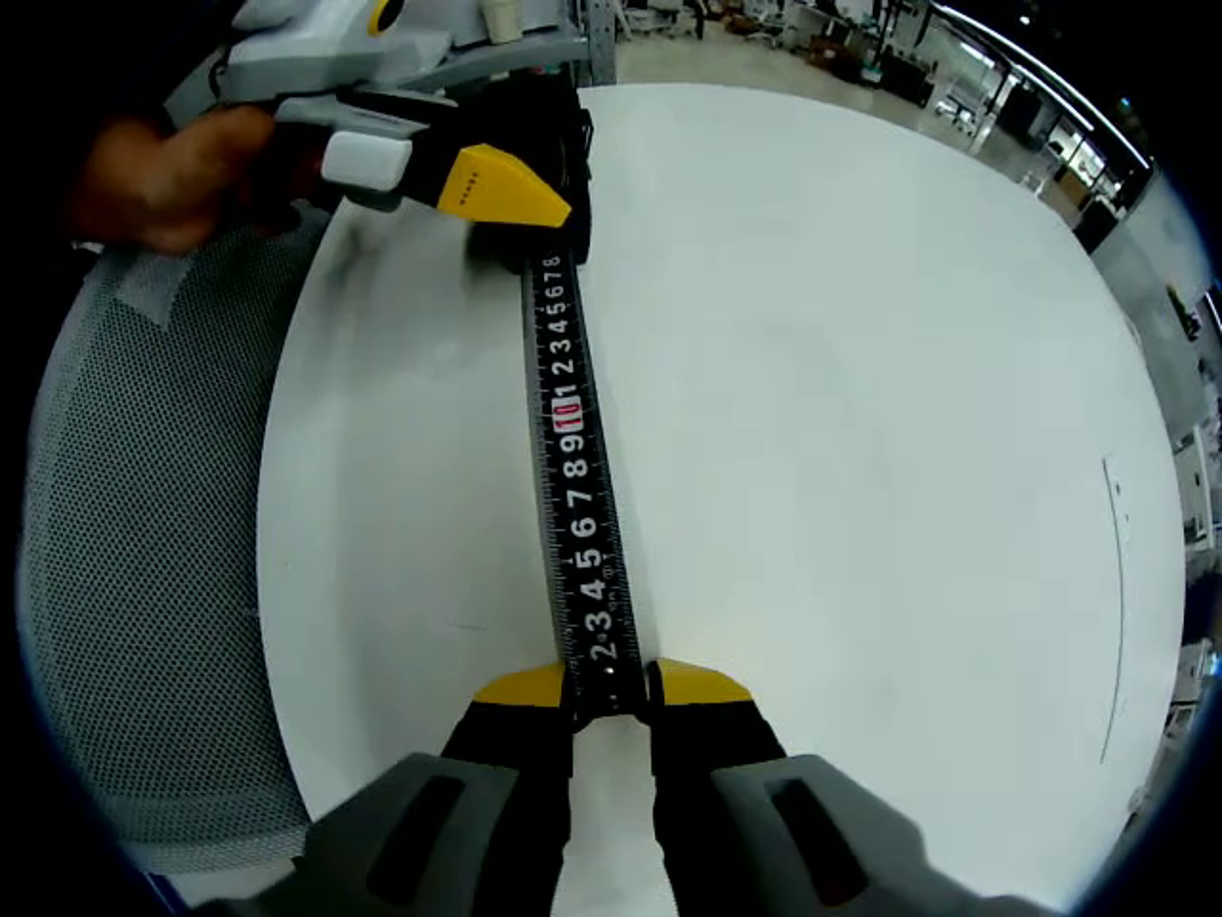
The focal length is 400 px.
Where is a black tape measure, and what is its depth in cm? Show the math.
Pixel: (587, 577)
Edges: (540, 491), (609, 479)
Size in pixels = √((609 - 540)² + (491 - 479)²) = 70 px
Actual size ≈ 2.2 cm
Depth = focal length · actual size / size in pixels = 400 · 2.2 / 70 = 12.6 cm
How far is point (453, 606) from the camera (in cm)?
13.4
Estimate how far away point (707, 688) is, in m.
0.087
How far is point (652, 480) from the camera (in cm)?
14.6
